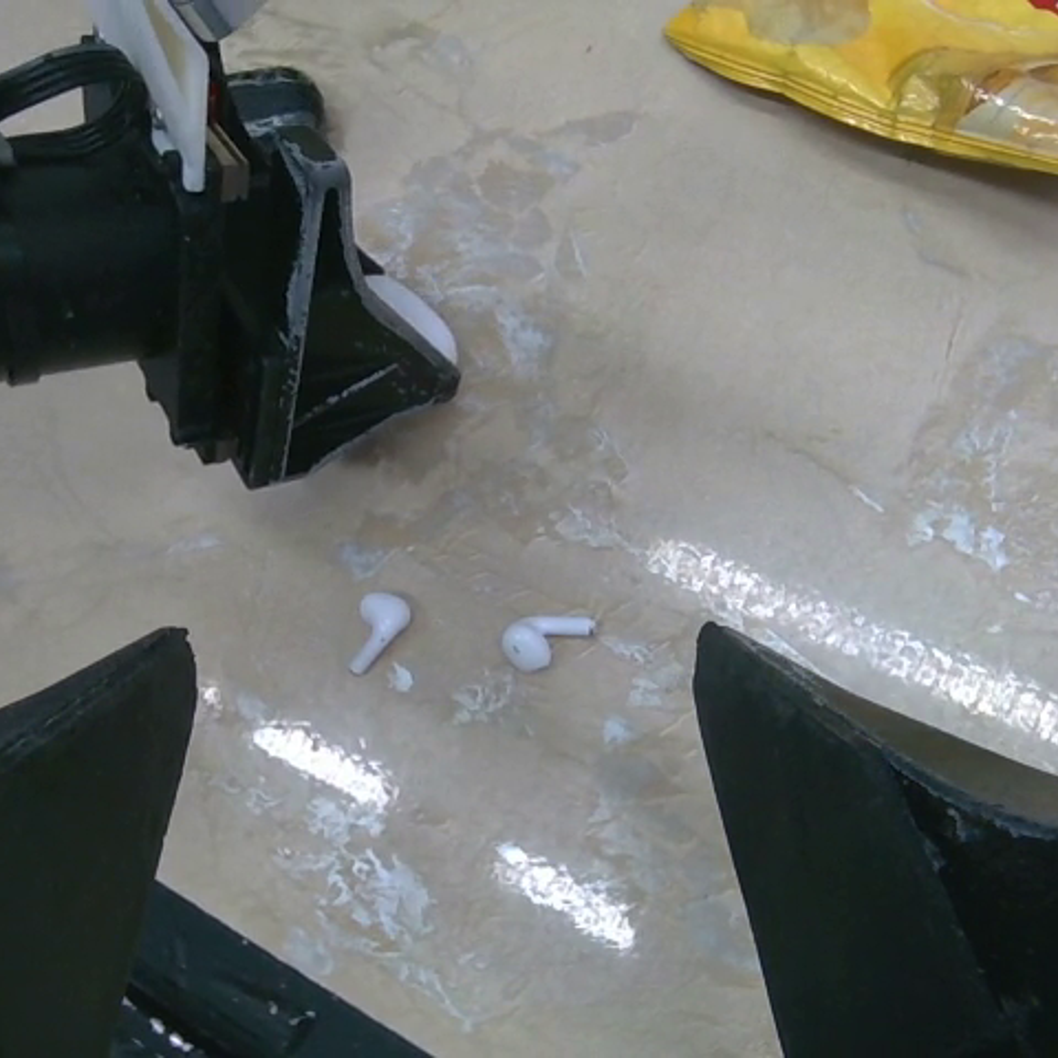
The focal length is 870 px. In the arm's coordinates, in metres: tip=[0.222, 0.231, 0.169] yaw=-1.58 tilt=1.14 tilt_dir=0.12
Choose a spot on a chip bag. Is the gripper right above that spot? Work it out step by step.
Chip bag: at (1017, 82)
Where the gripper would land: (570, 704)
Offset right in the image: about 0.148 m
Offset up in the image: about 0.179 m
Image right, in the arm's axes = (cos(yaw), sin(yaw)) = (cos(-1.58), sin(-1.58)) = (-0.009, -1.000)
Image up, in the arm's axes = (-sin(yaw), cos(yaw)) = (1.000, -0.009)
Move = offset right * image right + offset up * image up = 0.148 * (-0.009, -1.000) + 0.179 * (1.000, -0.009) = (0.178, -0.150) m
New position = tip + move = (0.222, 0.231) + (0.178, -0.150) = (0.400, 0.081) m
Distance to move = sqrt(0.178^2 + (-0.150)^2) = 0.233 m
Lined up (within 0.02 m)? 0.233 >= 0.02, so no
